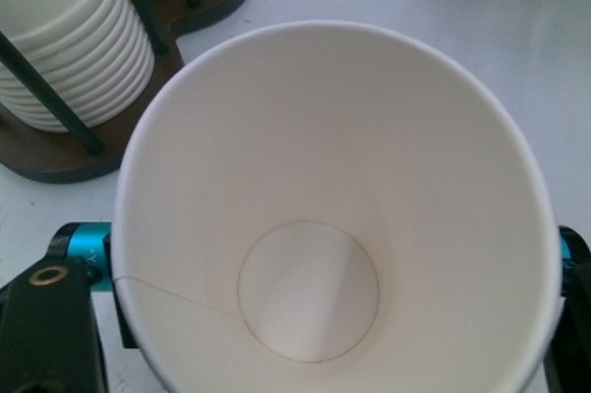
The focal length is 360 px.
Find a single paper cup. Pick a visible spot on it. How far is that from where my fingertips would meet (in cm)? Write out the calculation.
Where the fingertips would meet: pixel (305, 221), depth ≈ 11.4 cm
Single paper cup: pixel (330, 214), depth ≈ 11.9 cm
Forward = object depth - fingertip depth = 11.9 - 11.4 = 0.5 cm
Right of the fingertips ≈ 0.9 cm
Down from the fingertips ≈ -0.2 cm
Distance = √(forward² + right² + down²) = √(0.5² + 0.9² + (-0.2)²) = 1.0 cm
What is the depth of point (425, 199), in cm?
8.6
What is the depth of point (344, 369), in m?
0.093
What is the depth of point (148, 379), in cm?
13.2
